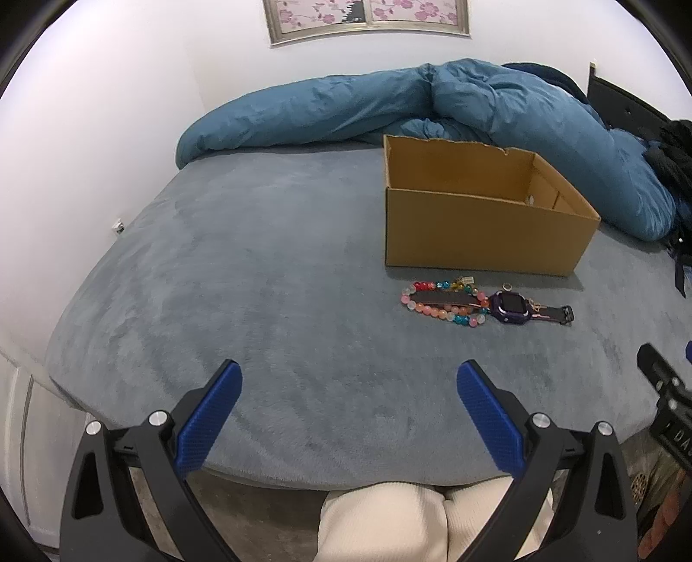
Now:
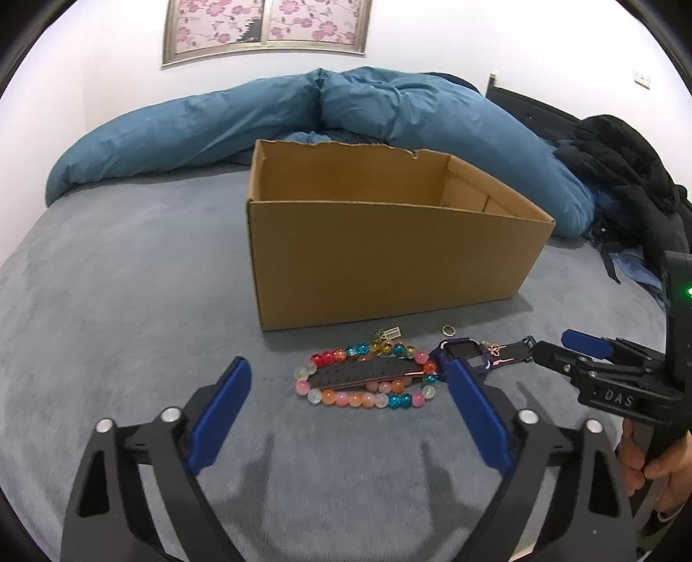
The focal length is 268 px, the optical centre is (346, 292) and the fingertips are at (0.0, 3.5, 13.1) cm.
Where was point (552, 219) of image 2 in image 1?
[599, 216]
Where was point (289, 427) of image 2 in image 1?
[392, 320]
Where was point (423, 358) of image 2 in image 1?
[482, 297]
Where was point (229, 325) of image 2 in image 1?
[363, 260]
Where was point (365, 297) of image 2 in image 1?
[452, 252]
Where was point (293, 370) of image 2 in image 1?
[401, 289]
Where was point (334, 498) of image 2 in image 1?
[408, 363]
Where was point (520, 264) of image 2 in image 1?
[570, 250]
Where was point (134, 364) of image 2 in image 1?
[293, 278]
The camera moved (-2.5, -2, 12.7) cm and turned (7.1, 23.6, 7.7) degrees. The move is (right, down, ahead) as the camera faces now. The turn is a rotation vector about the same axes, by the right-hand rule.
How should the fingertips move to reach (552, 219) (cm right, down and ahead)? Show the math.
Match in image 1: (599, 216)
Lens distortion: too large to triangulate
Depth by eye: about 22.0 cm
Right of the camera: about 22.6 cm
Down from the camera: about -8.0 cm
From the fingertips = (right, down, depth) - fingertips = (22.6, -8.0, 22.0) - (0.0, 3.5, 13.1) = (22.6, -11.5, 8.9) cm
Would closing now pinch that exact spot? no
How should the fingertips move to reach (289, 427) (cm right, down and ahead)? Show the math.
Match in image 1: (392, 320)
Lens distortion: too large to triangulate
Depth by eye: about 15.5 cm
Right of the camera: about -3.7 cm
Down from the camera: about 8.7 cm
From the fingertips = (right, down, depth) - fingertips = (-3.7, 8.7, 15.5) - (0.0, 3.5, 13.1) = (-3.7, 5.2, 2.4) cm
Would closing now pinch that exact spot? no
